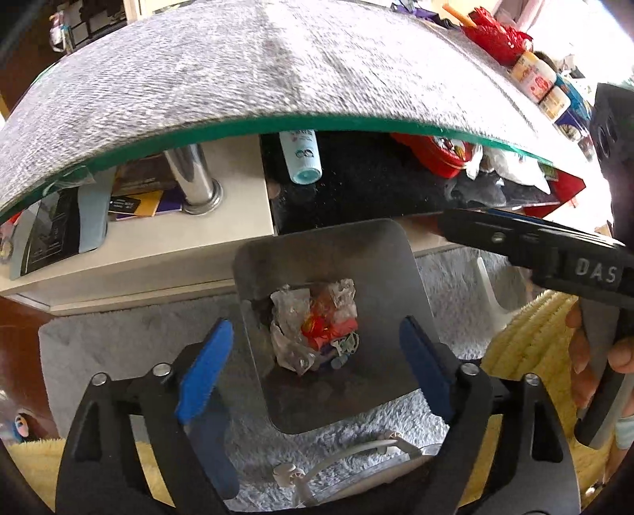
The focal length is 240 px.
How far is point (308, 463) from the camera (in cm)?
34.3
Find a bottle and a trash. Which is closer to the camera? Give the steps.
Bottle: pixel (303, 158), depth ≈ 26.3 cm
Trash: pixel (313, 329), depth ≈ 40.5 cm
Depths: 26.3 < 40.5
Closer to the camera: bottle
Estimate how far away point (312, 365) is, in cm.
38.8
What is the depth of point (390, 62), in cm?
14.6
